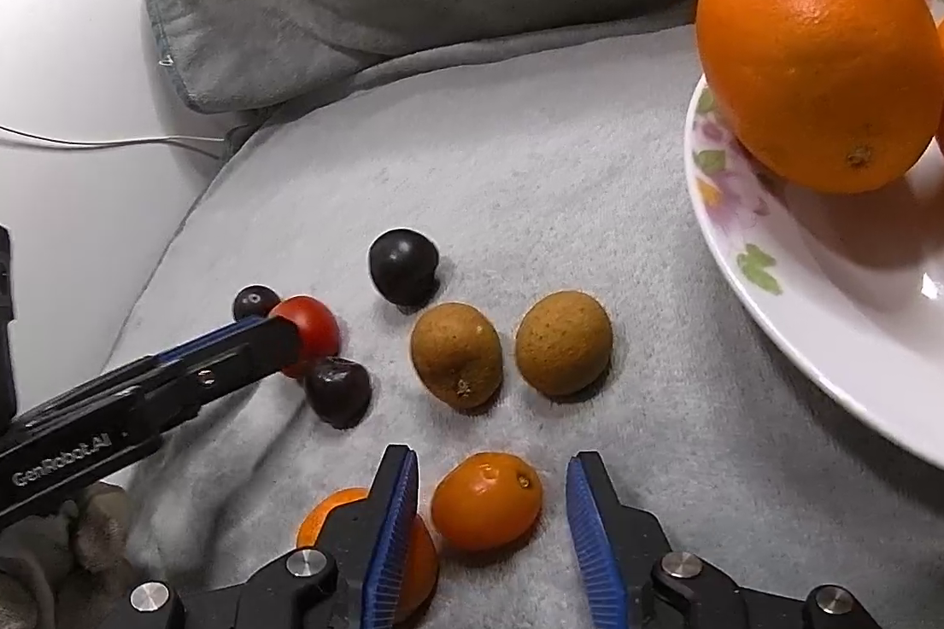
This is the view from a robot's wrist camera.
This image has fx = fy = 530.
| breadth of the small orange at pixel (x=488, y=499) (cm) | 2.7 |
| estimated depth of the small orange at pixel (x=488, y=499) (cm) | 11.9 |
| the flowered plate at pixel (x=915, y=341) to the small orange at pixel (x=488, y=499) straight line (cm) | 10.8 |
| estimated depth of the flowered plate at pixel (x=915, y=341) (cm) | 9.0 |
